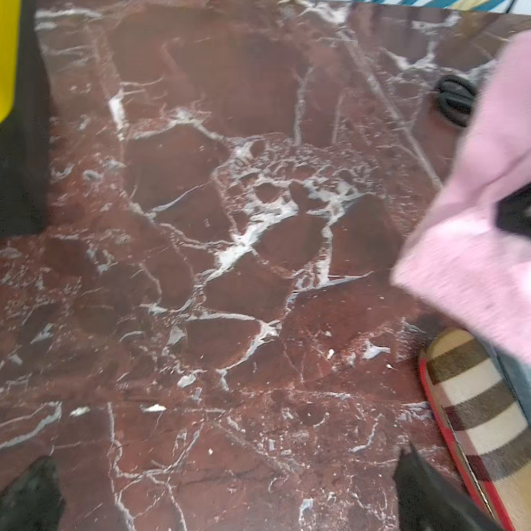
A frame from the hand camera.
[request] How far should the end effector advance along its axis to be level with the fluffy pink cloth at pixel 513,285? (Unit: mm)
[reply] 106
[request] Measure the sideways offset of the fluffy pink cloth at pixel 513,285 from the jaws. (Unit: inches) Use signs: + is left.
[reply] -6
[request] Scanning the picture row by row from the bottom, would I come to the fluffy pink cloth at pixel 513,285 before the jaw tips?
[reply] no
